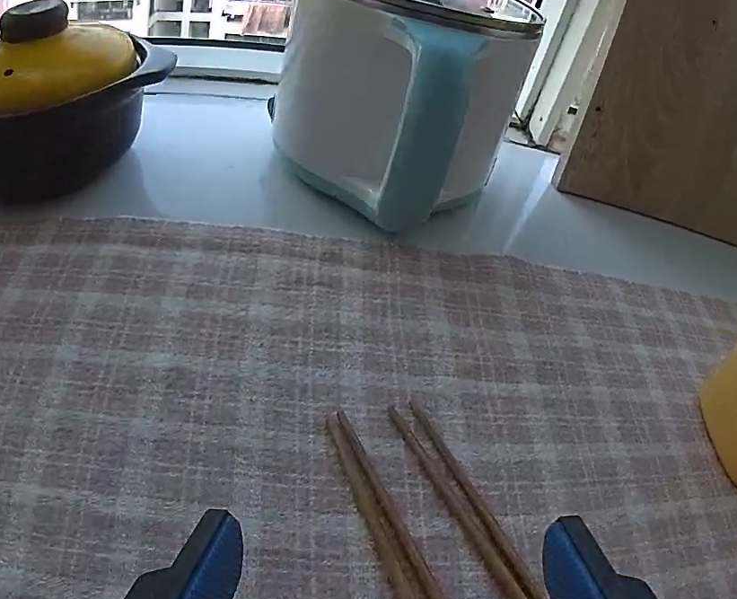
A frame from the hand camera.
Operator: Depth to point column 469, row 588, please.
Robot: 20.3 centimetres
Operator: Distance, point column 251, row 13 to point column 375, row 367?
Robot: 39.5 centimetres
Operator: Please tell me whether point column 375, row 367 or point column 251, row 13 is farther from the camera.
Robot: Point column 251, row 13
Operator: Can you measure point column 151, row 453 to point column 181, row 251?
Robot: 13.1 centimetres
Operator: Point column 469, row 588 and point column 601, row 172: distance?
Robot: 38.5 centimetres
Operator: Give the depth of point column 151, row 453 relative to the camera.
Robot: 21.7 centimetres
